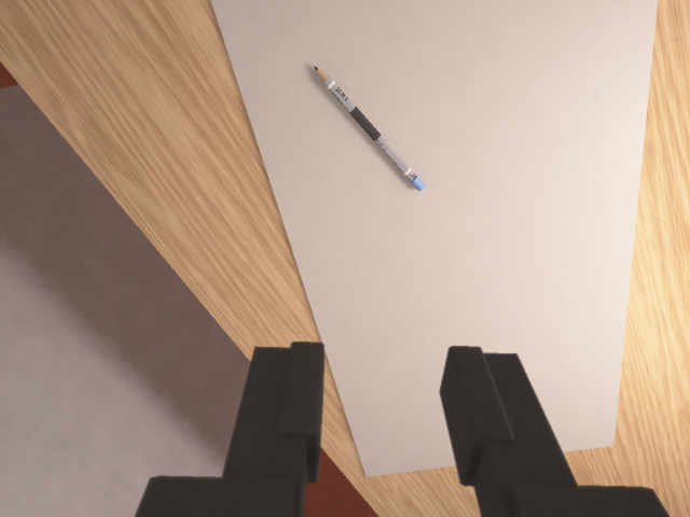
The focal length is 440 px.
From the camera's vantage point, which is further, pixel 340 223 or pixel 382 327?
pixel 382 327

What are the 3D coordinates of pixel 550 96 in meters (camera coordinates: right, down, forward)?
(0.153, -0.121, 0.328)

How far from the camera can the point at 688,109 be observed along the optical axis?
0.33 metres

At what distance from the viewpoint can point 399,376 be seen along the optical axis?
46.9cm

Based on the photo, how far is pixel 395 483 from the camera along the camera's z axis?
1.841 feet

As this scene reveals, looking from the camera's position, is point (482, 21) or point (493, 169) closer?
point (482, 21)

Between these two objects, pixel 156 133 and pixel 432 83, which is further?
pixel 156 133

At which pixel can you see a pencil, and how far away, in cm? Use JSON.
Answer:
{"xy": [370, 129], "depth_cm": 33.6}

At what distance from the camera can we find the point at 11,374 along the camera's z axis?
526 mm

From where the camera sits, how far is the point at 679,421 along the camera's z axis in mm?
497

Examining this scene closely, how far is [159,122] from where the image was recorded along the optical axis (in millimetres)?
345

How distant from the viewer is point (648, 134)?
0.34 m

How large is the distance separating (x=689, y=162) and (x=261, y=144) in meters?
0.34

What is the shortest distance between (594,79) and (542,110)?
0.04m

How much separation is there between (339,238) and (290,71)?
0.463 feet

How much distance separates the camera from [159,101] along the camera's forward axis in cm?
33.8

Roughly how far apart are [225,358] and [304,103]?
2.356ft

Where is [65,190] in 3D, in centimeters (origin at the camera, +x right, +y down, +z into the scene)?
(-45.8, -11.2, 72.2)
